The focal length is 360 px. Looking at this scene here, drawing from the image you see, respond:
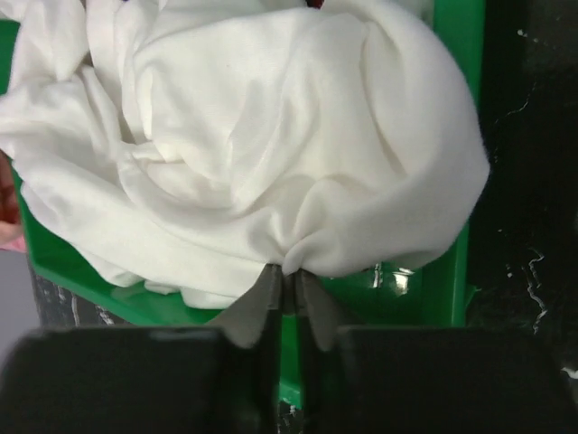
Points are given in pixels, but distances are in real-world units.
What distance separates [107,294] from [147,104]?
0.14 meters

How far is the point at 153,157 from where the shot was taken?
179 millimetres

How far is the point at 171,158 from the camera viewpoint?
0.560ft

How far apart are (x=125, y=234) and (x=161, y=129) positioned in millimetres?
60

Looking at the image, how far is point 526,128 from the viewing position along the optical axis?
0.14 meters

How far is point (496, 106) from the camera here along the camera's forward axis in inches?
5.51

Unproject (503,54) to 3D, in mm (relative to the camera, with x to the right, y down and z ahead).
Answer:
(82, -64, 135)

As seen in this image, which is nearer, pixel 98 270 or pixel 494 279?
pixel 494 279

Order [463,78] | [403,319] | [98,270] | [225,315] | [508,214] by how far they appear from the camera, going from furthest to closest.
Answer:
[98,270]
[403,319]
[508,214]
[463,78]
[225,315]

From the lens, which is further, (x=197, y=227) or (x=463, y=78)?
(x=197, y=227)

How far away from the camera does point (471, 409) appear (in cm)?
3.0

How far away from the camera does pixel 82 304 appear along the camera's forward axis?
0.43 metres

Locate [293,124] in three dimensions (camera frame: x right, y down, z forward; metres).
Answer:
(0.000, -0.036, 0.133)

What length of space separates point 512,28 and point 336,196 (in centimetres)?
9.3

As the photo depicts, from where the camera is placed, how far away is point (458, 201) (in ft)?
0.38

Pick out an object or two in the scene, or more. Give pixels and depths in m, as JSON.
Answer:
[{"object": "white t-shirt", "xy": [244, 154], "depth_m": 0.147}]

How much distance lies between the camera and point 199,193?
0.533ft

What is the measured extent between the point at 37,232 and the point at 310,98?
0.32 meters
